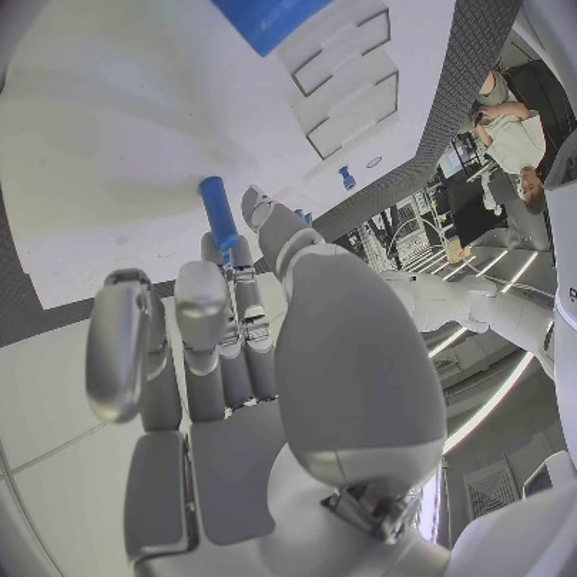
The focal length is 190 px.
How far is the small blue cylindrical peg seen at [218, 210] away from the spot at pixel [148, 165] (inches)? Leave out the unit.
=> 2
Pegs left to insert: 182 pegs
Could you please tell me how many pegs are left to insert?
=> 182 pegs
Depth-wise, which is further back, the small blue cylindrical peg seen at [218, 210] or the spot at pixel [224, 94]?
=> small blue cylindrical peg seen at [218, 210]
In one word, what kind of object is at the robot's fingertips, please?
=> Peg
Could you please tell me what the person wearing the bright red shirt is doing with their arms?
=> The person in view is wearing a pale, whitish shirt, not a bright red one.
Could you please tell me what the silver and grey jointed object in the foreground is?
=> A robotic hand
